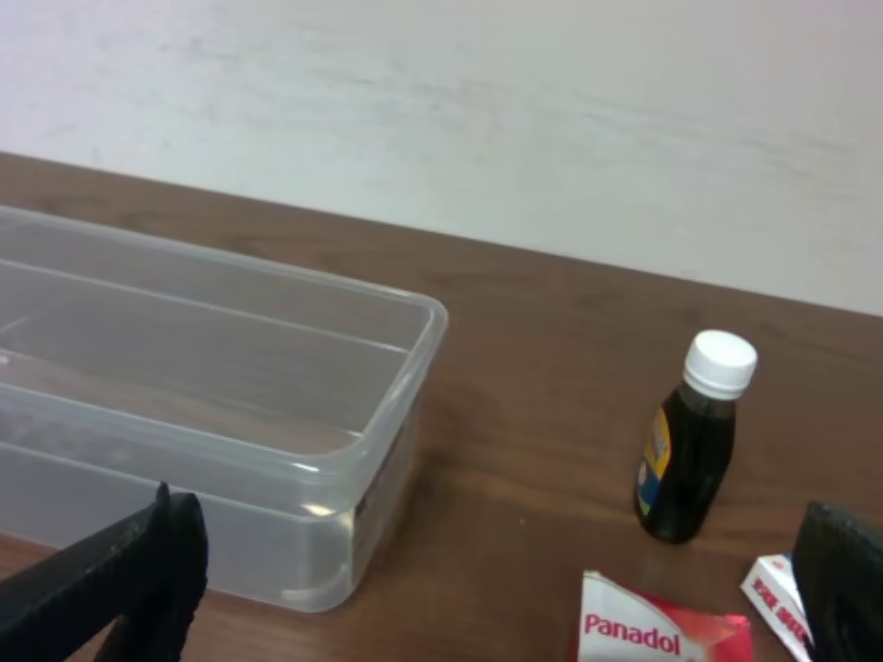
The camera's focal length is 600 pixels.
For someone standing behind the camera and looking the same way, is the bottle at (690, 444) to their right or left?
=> right
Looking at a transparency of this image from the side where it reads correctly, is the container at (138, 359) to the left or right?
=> left
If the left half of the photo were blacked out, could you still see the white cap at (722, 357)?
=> yes
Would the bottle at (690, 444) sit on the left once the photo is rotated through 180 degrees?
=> yes
